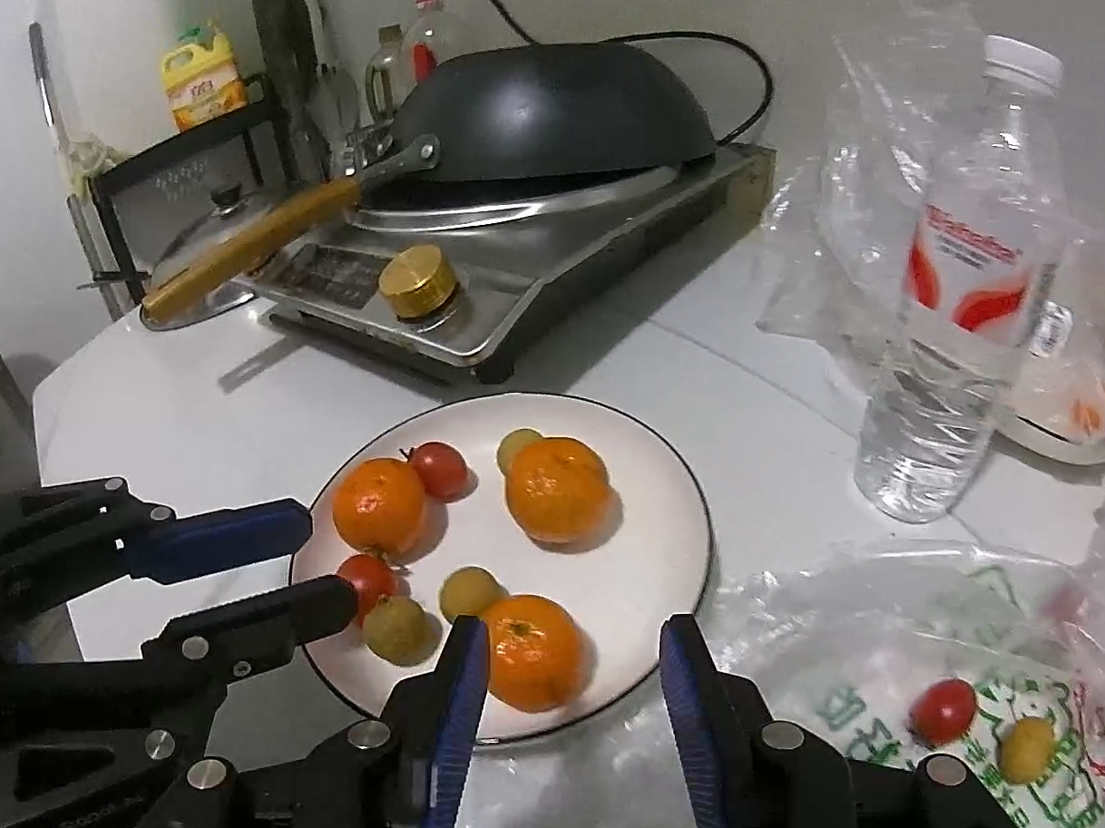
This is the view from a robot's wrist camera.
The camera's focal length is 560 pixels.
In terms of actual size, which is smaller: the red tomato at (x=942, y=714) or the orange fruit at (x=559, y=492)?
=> red tomato
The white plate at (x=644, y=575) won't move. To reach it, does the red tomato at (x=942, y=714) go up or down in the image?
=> up
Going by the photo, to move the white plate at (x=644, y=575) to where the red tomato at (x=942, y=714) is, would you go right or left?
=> right
